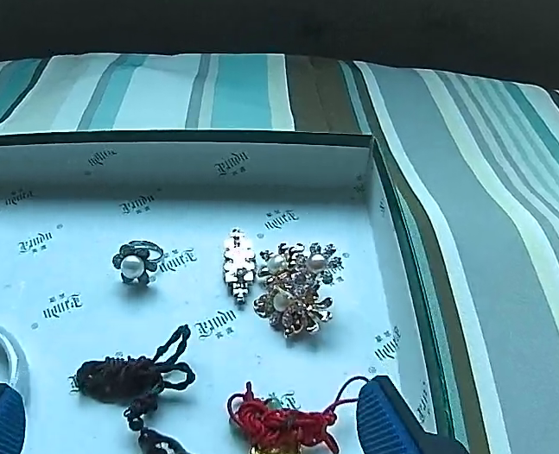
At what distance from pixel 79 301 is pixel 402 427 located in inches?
6.96

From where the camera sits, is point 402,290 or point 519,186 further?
point 519,186

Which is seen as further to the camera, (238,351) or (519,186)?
(519,186)

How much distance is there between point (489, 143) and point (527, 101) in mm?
108

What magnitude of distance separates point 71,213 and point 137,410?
0.13 metres

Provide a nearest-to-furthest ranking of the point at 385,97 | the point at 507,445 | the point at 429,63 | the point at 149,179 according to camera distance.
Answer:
the point at 507,445 < the point at 149,179 < the point at 385,97 < the point at 429,63

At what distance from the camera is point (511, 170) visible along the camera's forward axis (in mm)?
364

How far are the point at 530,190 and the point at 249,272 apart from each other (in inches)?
8.66

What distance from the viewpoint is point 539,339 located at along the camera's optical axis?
0.23 m

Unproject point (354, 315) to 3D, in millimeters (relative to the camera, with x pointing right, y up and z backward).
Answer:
(35, -40, -237)

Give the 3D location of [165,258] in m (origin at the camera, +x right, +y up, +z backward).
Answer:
(-0.056, -0.015, -0.255)

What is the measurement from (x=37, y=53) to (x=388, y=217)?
62.7cm

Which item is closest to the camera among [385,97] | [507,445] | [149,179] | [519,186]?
[507,445]

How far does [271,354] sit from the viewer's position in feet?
0.72

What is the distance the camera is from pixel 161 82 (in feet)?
1.29

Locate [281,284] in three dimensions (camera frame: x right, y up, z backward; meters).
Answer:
(0.001, -0.025, -0.232)

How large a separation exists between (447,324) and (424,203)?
9.1 cm

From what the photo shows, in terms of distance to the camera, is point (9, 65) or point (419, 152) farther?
point (9, 65)

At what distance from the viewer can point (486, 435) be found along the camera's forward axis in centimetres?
19.6

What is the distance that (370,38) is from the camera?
0.70m

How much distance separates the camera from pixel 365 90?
431 millimetres

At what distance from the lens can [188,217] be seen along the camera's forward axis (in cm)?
27.8

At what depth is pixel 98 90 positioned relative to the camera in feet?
1.25
